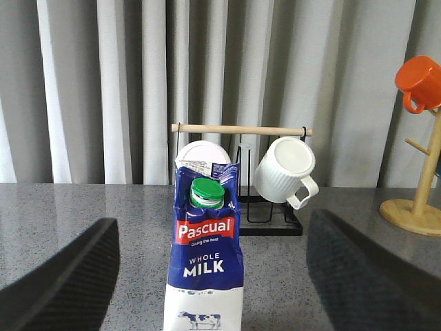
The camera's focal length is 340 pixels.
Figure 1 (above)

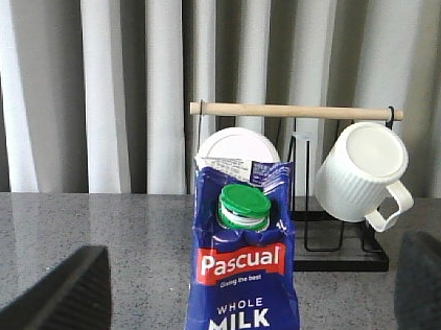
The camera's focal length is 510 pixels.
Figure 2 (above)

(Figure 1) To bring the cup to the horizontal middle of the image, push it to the left.
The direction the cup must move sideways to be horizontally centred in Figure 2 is left.
